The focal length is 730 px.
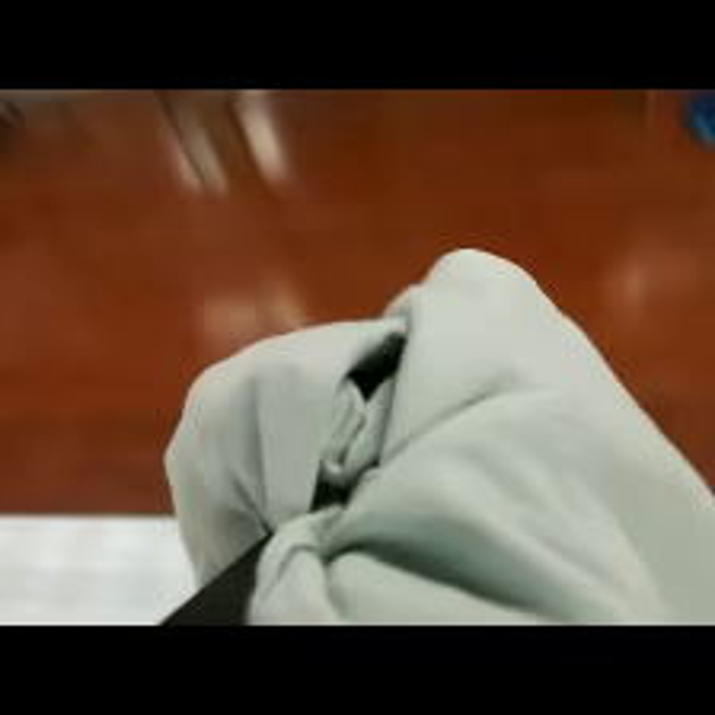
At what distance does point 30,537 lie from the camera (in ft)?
2.562

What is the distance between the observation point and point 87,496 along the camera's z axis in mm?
739

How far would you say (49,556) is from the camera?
2.495 ft

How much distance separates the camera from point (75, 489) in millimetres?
744

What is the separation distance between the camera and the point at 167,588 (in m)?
0.709
